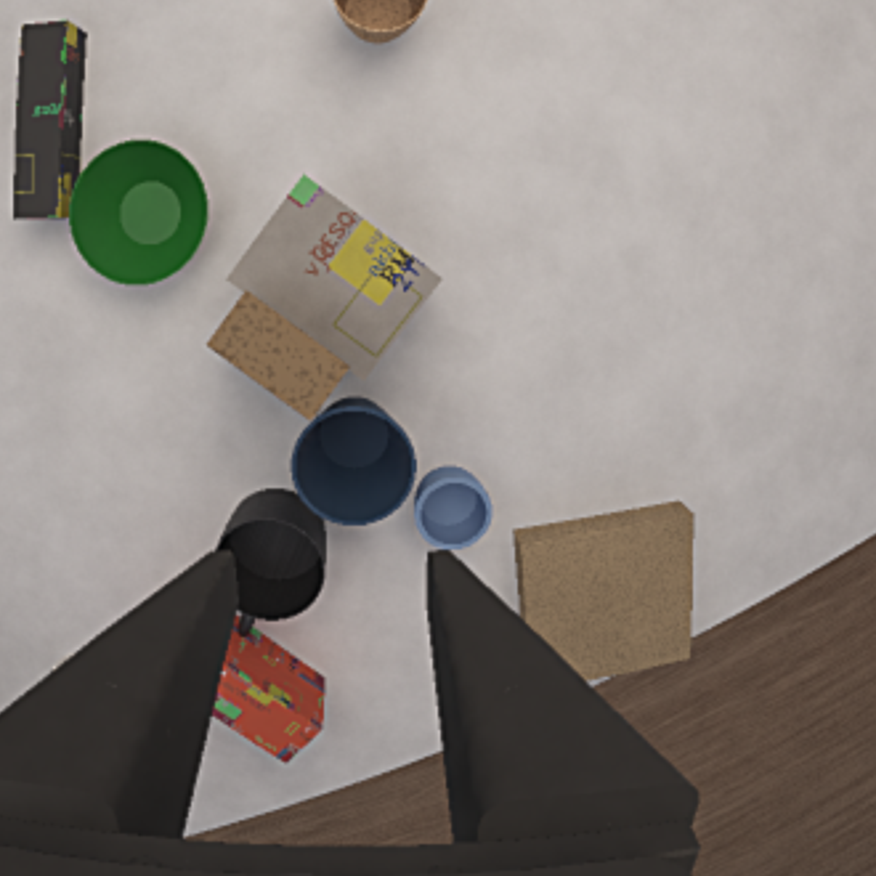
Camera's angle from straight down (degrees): 17
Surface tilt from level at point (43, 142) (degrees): 0
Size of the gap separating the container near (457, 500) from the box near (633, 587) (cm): 3.1
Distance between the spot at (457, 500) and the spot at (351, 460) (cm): 8.9
